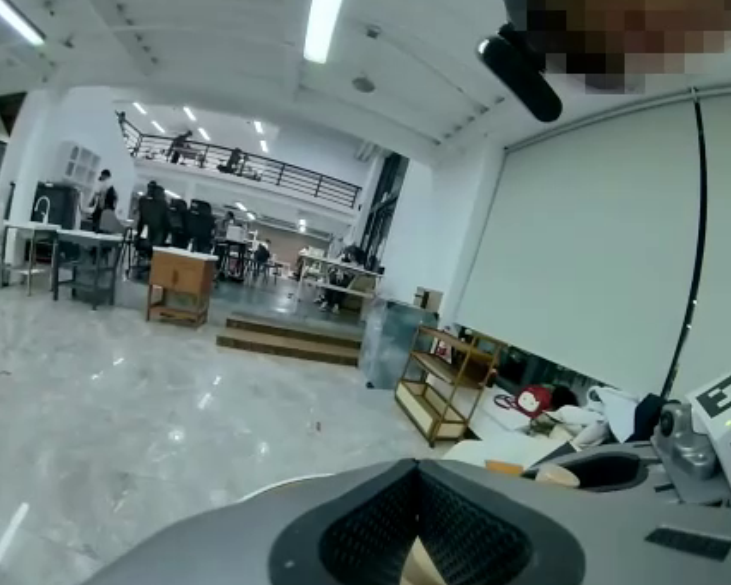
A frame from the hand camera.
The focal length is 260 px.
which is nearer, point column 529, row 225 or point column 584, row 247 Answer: Point column 584, row 247
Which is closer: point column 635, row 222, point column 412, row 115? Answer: Point column 635, row 222
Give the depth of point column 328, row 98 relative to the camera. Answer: 2.76 m
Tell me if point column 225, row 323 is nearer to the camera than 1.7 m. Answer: No
